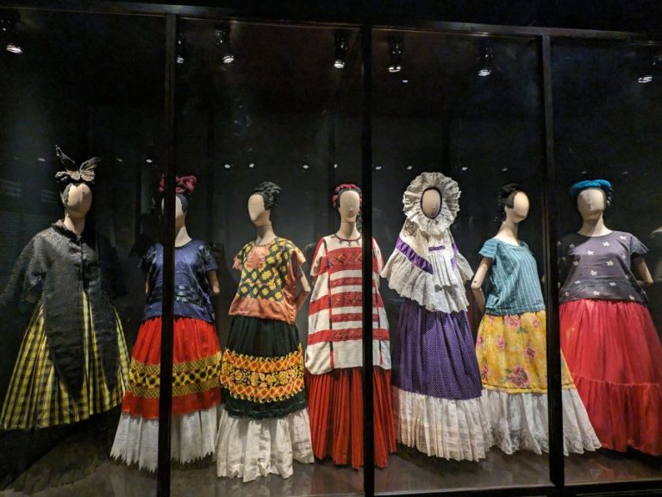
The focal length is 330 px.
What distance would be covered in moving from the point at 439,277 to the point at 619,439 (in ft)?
3.83

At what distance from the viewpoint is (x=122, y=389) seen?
1.38 meters

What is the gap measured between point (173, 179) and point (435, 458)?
1.72m

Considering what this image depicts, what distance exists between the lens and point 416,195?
5.75ft

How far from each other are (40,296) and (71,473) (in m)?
0.77

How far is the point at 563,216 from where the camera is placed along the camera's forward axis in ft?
6.12

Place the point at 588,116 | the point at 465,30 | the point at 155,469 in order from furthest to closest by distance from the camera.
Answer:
1. the point at 588,116
2. the point at 465,30
3. the point at 155,469

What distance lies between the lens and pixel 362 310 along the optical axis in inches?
58.5

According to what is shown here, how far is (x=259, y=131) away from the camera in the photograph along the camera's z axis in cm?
167

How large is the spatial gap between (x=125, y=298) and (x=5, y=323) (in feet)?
1.61

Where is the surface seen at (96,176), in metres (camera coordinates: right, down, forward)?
(-1.09, -0.33, 1.41)

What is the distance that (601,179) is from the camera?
1886 mm

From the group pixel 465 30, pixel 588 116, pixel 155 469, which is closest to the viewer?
pixel 155 469

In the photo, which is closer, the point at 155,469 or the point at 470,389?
the point at 155,469

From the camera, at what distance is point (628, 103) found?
1.93 meters

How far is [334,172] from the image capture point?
5.58 ft

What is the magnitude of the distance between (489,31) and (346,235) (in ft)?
3.70

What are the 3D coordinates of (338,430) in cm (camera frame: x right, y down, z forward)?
(2, 85, 155)

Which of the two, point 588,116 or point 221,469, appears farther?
point 588,116

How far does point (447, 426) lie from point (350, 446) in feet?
1.50

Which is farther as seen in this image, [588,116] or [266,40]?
[588,116]

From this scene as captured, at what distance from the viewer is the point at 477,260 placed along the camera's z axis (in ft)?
5.95

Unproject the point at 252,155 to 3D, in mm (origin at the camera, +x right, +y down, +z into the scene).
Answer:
(-413, -478, 1659)
